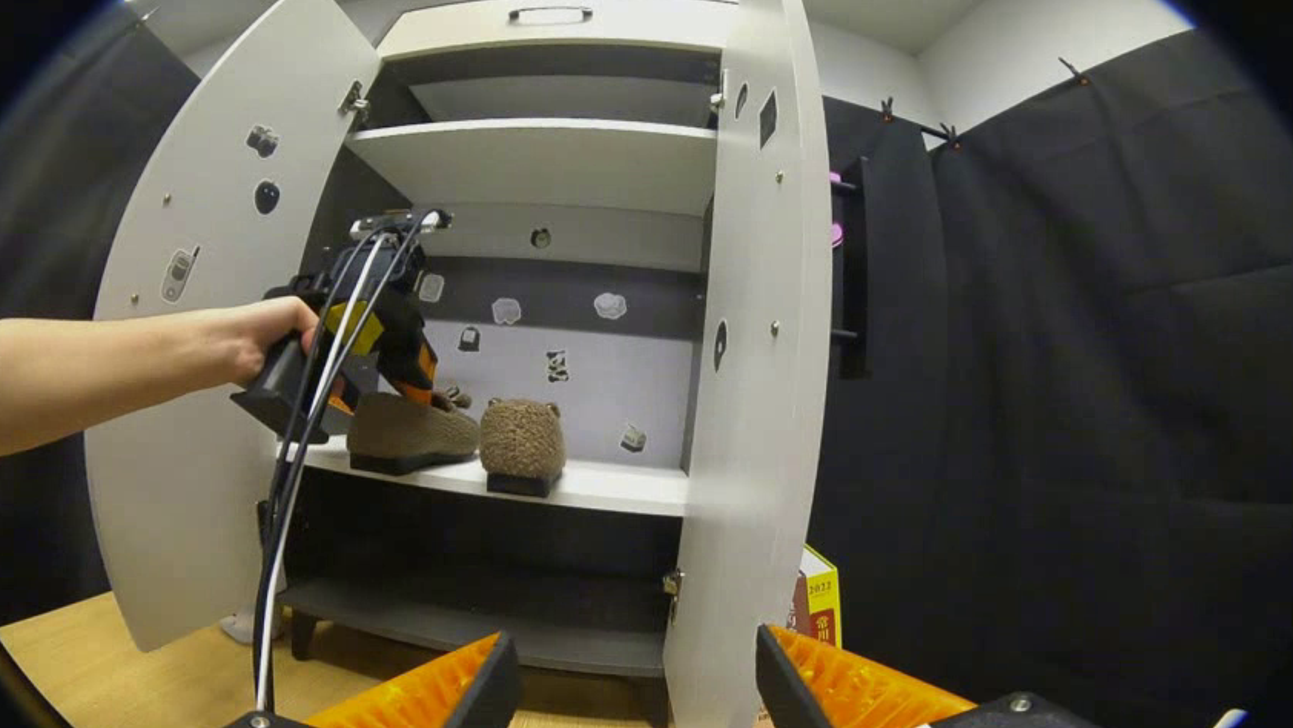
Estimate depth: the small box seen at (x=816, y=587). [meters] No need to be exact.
0.43 m
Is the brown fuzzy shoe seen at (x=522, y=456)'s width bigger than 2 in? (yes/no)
yes
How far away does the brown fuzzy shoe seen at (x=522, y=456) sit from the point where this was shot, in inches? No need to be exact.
16 in
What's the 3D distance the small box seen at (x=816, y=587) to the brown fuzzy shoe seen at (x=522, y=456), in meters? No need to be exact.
0.32 m
